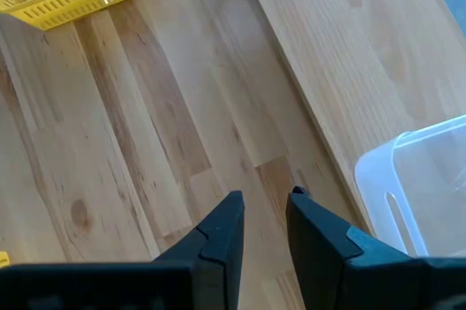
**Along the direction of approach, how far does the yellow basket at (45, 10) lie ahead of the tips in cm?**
Close to 24.6 cm.

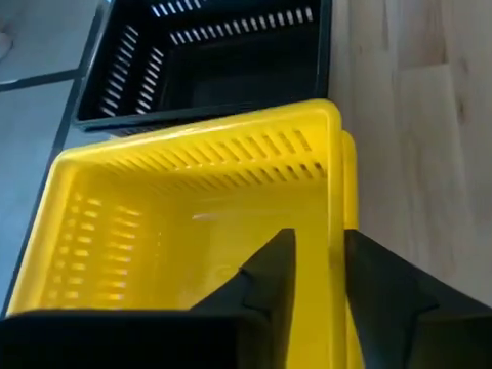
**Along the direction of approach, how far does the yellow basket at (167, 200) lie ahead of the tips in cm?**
Close to 12.8 cm.

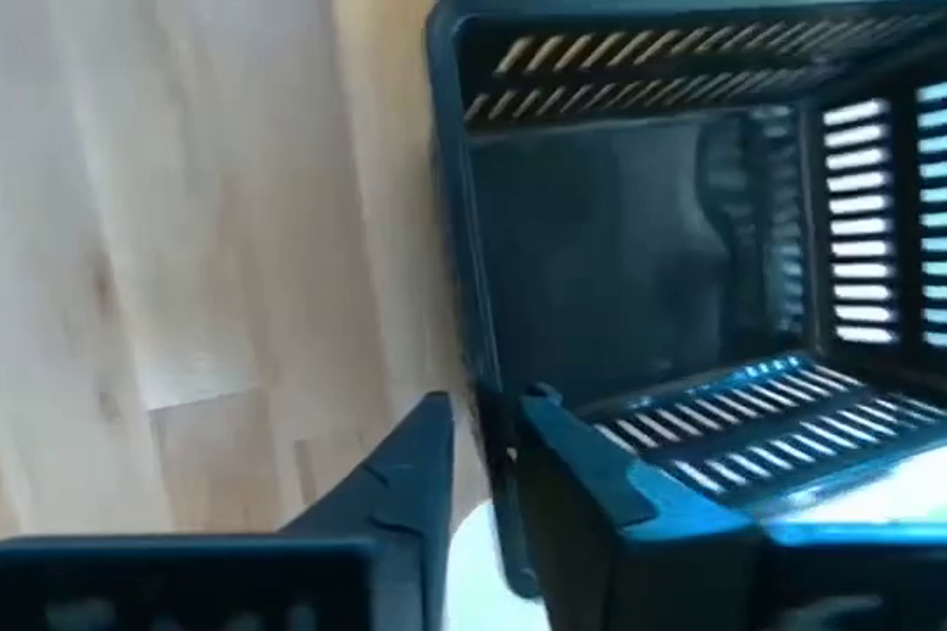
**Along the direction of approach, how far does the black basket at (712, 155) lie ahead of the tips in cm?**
Close to 14.4 cm.

